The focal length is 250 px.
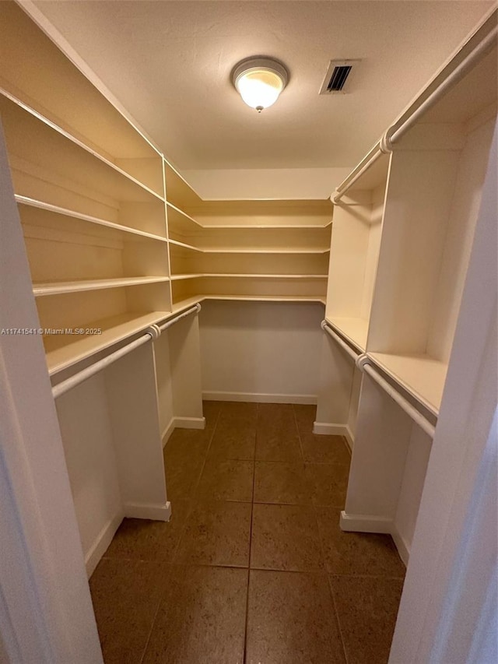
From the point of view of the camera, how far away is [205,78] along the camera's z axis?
51.3 inches

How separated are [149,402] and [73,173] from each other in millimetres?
1184

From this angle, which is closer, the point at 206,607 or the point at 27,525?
the point at 27,525

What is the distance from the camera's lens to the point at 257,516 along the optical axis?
1626mm

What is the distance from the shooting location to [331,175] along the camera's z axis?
2.42m

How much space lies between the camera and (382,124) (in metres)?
1.73

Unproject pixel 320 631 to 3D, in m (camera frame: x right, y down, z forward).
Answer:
(0.32, 1.33, 1.10)

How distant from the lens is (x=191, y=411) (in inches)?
99.4

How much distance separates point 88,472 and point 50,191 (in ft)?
4.42

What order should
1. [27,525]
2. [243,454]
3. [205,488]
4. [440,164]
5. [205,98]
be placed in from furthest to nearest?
1. [243,454]
2. [205,488]
3. [205,98]
4. [440,164]
5. [27,525]

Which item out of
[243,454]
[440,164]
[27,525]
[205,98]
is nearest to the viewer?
[27,525]

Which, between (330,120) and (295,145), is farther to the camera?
(295,145)

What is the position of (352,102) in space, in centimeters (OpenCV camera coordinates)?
(63, -139, 151)

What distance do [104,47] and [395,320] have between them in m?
1.89

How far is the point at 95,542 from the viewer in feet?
4.46

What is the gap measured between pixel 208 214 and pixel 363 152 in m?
1.52

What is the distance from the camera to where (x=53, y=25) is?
105 cm

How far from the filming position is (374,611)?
1.18m

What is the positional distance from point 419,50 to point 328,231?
54.3 inches

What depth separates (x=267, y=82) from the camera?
1.27 meters

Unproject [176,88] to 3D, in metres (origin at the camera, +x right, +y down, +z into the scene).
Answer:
(-0.40, -1.35, 1.38)

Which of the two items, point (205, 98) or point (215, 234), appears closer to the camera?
point (205, 98)

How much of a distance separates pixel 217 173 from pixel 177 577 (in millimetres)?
3111
